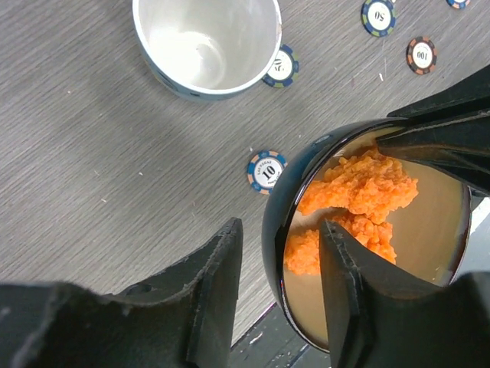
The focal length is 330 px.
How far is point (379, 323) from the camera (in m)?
0.057
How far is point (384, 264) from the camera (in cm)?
9.3
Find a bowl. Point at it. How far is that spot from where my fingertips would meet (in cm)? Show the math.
Where the fingertips would meet: pixel (284, 225), depth ≈ 14.9 cm
Bowl: pixel (209, 40), depth ≈ 27.4 cm
Forward = object depth − fingertip depth = 27.4 − 14.9 = 12.5 cm
Right of the fingertips ≈ -6.5 cm
Down from the fingertips ≈ -13.8 cm
Straight-line distance = √(forward² + right² + down²) = √(12.5² + (-6.5)² + (-13.8)²) = 19.7 cm
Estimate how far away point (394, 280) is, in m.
0.078
